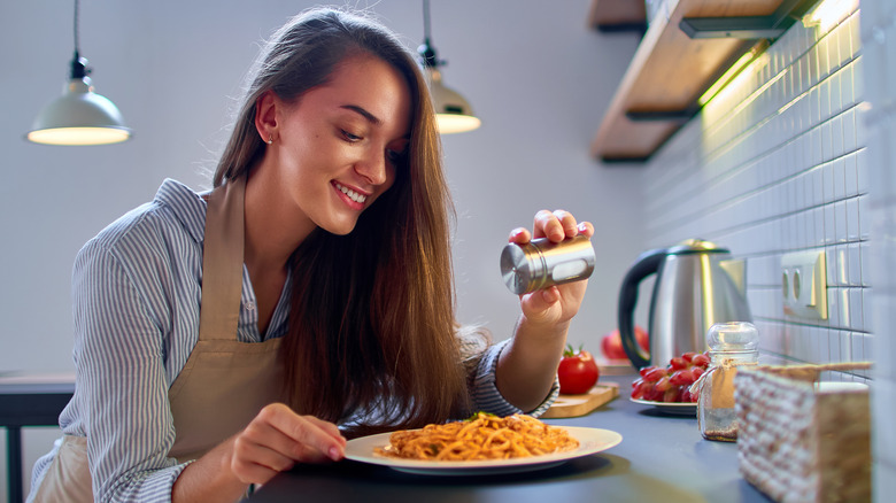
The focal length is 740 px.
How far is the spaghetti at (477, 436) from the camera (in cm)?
75.7
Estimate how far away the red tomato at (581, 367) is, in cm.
139.5
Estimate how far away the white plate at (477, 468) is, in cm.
70.8
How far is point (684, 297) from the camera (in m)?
1.479
